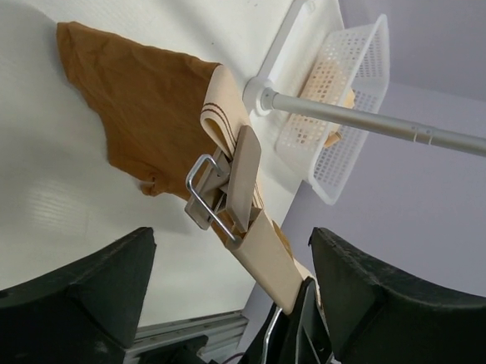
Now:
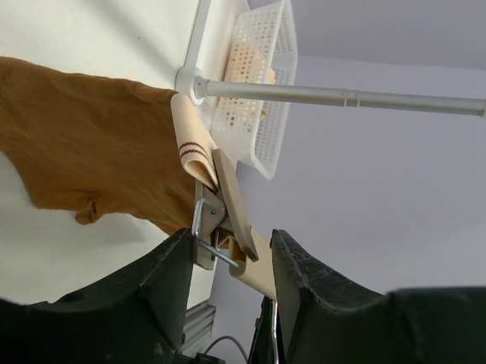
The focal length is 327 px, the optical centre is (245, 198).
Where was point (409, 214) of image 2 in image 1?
out of view
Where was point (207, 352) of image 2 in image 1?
[226, 362]
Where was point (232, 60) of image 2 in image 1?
[312, 77]
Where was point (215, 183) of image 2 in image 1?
moved
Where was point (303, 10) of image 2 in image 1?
[402, 35]
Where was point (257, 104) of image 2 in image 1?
[326, 125]
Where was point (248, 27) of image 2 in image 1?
[336, 47]
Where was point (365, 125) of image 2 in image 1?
[452, 168]
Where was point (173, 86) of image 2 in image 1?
[241, 94]
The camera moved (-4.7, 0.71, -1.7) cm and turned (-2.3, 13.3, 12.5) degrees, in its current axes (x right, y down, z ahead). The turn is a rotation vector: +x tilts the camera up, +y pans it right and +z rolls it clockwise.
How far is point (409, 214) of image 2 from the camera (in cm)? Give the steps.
Match in image 1: out of view, so can't triangulate
Depth by eye: about 79.0 cm
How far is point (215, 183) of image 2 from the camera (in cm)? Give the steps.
Match in image 1: it moved, so can't triangulate
Depth by eye: about 15.0 cm
